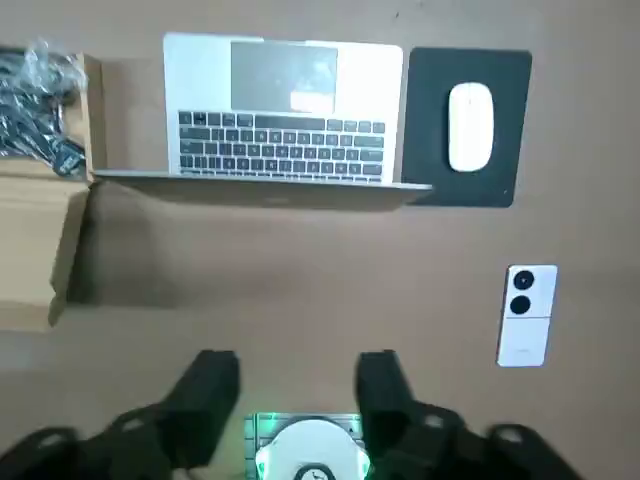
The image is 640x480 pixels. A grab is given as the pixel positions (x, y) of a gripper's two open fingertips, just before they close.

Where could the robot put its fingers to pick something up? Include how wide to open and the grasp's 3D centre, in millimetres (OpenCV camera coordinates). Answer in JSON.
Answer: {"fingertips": [[436, 118], [496, 112]], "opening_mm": 82, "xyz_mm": [193, -172, 517]}

